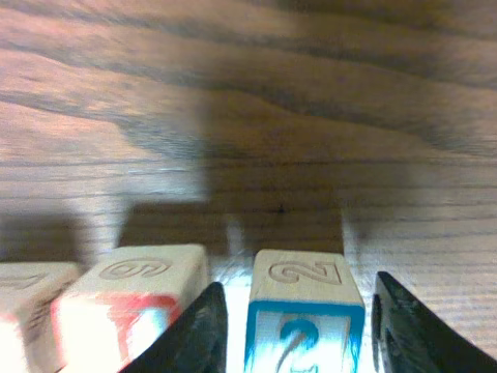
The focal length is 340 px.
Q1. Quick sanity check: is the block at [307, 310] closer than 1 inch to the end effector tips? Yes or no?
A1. Yes

